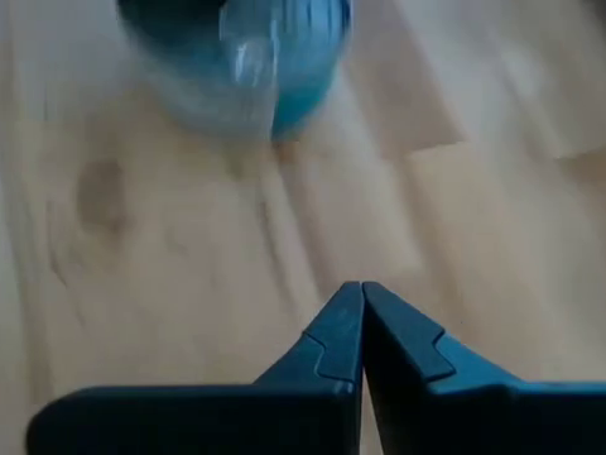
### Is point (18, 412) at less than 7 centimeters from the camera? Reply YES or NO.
NO

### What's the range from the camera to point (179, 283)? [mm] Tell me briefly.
Along the camera's viewing axis, point (179, 283) is 145 millimeters out.

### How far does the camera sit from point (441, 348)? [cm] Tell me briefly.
The camera is separated from point (441, 348) by 6.7 centimeters.

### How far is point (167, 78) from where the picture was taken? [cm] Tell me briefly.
In this image, the depth of point (167, 78) is roughly 14.9 centimeters.

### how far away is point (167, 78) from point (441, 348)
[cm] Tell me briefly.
Point (441, 348) and point (167, 78) sit about 13.1 centimeters from each other.

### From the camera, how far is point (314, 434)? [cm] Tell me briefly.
In this image, the depth of point (314, 434) is roughly 3.5 centimeters.

